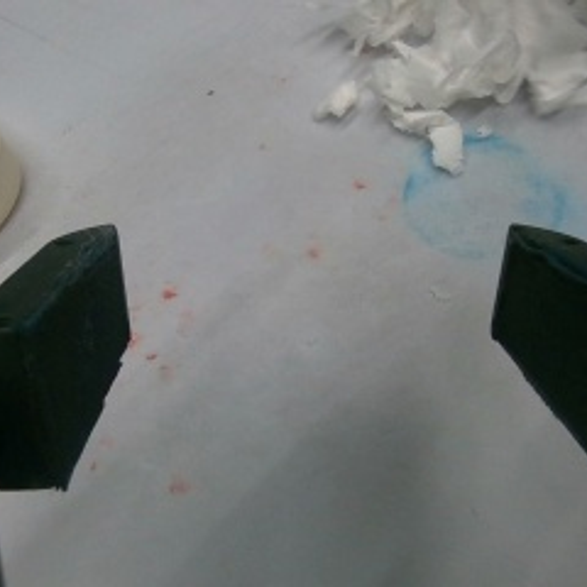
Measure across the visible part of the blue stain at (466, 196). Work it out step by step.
True size ≈ 4.6 cm
Endpoints: (404, 196), (568, 196)
Size in the image = 568 − 404 = 164 px
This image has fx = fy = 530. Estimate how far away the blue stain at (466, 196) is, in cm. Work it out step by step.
Depth = focal length × true size / size in the image = 530 × 4.6 / 164 = 14.9 cm
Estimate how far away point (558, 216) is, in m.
0.15
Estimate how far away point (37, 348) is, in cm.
7.2
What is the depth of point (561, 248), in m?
0.09
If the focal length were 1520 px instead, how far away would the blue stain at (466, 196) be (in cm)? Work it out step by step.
Depth = focal length × true size / size in the image = 1520 × 4.6 / 164 = 42.6 cm
